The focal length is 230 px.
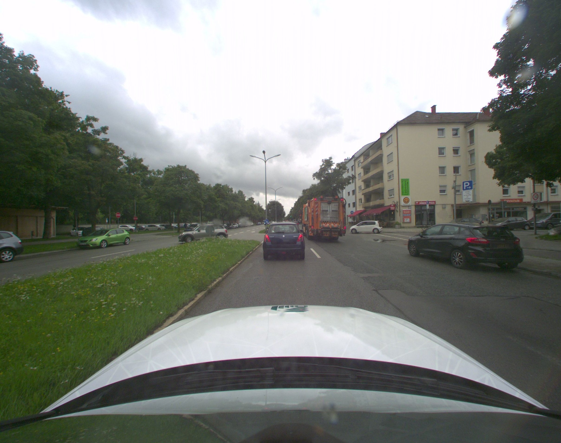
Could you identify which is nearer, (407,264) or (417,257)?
(407,264)

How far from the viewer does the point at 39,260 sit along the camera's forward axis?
1161cm

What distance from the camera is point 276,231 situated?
29.9 feet

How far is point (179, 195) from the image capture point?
3567 cm

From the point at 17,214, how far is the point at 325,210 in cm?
3346

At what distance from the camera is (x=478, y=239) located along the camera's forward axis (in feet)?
21.4

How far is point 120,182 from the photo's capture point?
2060cm

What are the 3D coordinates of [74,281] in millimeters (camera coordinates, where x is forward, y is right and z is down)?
(5190, -4616, 1328)

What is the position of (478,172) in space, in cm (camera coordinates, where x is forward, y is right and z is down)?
(3001, 2707, -663)

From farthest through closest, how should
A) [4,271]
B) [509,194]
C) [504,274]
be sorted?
1. [509,194]
2. [4,271]
3. [504,274]

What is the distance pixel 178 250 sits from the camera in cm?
989

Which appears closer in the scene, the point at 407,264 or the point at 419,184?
the point at 407,264

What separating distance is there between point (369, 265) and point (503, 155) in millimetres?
16700

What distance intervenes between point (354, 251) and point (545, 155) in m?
9.68

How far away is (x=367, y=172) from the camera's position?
1810 inches

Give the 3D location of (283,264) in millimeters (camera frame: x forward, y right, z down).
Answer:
(7911, 96, 1501)

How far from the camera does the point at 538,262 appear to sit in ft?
23.4

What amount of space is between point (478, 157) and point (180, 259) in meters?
38.9

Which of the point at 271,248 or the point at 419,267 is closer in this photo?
the point at 419,267

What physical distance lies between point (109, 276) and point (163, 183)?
1348 inches

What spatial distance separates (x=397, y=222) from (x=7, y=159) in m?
37.5

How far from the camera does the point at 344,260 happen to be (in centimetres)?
854

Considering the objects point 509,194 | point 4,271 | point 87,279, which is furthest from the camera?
point 509,194
